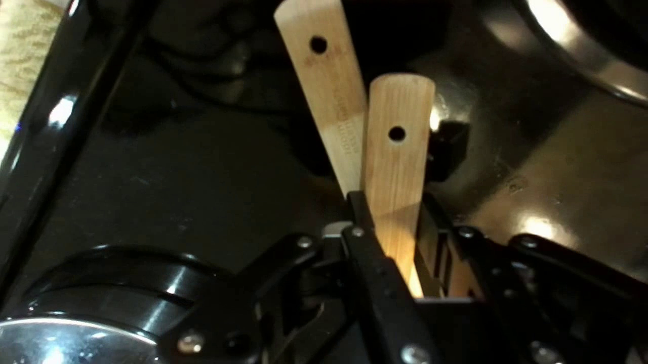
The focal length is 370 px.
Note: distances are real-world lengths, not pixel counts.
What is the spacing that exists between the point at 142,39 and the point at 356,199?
0.12 metres

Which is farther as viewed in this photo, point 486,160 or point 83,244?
point 83,244

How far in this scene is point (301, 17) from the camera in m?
0.14

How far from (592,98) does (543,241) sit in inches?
3.45

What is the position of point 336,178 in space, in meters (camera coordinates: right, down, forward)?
(0.005, -0.002, 0.185)

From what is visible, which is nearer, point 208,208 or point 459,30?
point 459,30

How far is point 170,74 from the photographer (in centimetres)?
16.8

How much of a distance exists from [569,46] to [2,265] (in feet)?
1.00

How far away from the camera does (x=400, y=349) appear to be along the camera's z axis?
71 mm

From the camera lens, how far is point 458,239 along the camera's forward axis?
0.417 feet

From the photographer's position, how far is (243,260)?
0.672 ft

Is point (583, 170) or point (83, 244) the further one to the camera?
point (83, 244)

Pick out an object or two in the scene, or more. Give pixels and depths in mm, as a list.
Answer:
- wooden spoon (398, 166): 155 mm

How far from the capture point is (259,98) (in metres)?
0.17

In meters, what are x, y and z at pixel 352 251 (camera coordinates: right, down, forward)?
(0.008, 0.021, 0.115)

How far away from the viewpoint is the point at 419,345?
2.81 inches

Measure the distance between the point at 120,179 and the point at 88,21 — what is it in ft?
0.24

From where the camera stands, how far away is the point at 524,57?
6.34 inches
